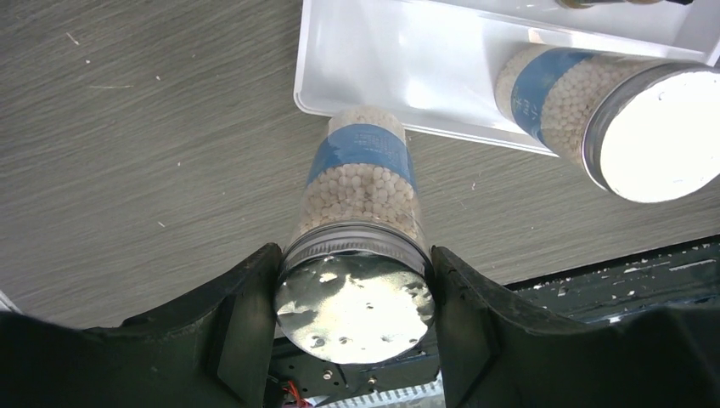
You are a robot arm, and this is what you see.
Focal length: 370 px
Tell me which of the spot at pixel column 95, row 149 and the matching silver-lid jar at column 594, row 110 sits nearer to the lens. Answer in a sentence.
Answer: The matching silver-lid jar at column 594, row 110 is nearer.
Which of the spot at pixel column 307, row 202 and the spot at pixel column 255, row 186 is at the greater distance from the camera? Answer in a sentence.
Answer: It would be the spot at pixel column 255, row 186.
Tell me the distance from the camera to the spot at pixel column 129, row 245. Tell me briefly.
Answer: Close to 36.7 cm.
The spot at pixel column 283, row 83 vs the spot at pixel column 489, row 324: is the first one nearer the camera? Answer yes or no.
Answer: No
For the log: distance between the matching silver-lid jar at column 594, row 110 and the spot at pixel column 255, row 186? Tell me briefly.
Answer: Just about 26.4 cm.
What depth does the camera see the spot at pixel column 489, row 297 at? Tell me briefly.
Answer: Estimated at 8.7 cm.
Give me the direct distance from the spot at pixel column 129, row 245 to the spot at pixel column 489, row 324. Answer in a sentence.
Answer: They're about 39.1 cm apart.
